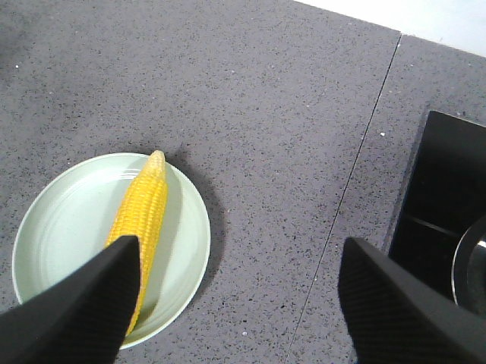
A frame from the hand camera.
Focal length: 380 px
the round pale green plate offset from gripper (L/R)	left: 185 millimeters
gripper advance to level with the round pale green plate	254 millimeters
